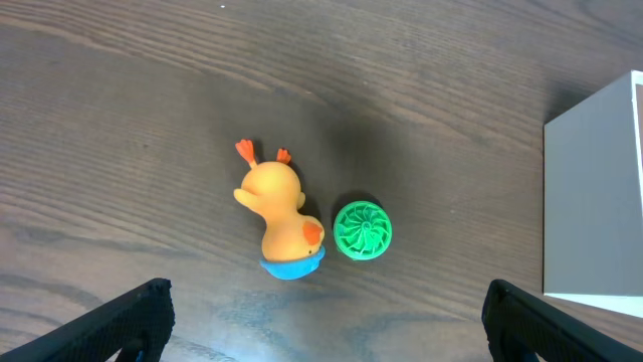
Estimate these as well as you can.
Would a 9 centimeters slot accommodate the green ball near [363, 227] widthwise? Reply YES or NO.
YES.
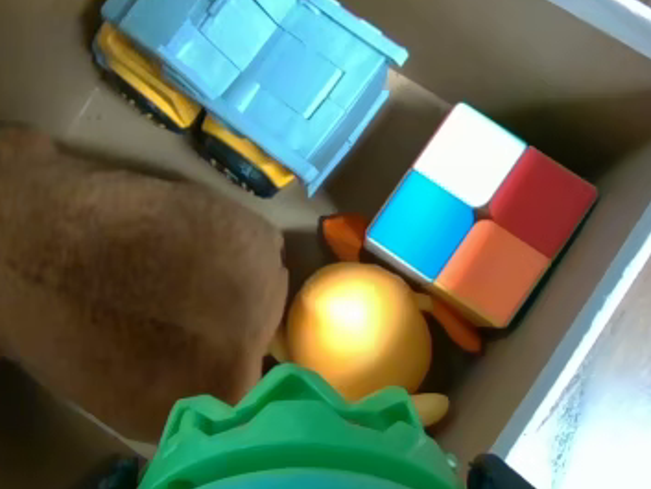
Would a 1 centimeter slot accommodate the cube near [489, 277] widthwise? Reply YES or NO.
NO.
